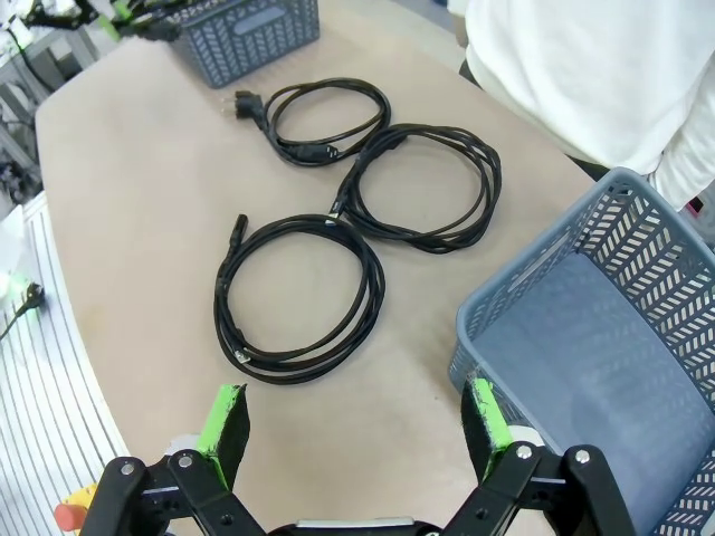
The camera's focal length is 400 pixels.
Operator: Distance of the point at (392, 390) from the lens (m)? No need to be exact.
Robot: Around 0.35 m
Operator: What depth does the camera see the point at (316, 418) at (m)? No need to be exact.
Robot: Around 0.34 m
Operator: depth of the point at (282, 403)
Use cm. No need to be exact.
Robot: Around 35 cm
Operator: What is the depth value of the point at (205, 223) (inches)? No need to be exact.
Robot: Around 17 in
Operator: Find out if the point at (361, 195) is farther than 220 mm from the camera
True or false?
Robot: True
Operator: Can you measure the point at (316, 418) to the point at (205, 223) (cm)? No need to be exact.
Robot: Around 25 cm
